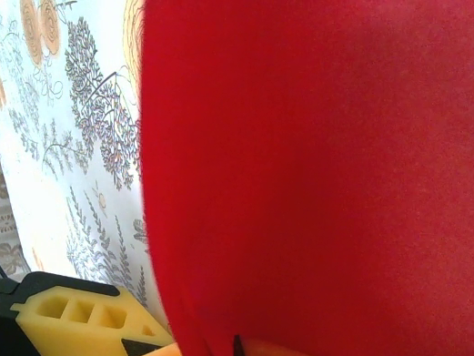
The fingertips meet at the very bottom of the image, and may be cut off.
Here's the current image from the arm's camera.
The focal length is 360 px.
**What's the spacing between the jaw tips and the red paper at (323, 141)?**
2.4 inches

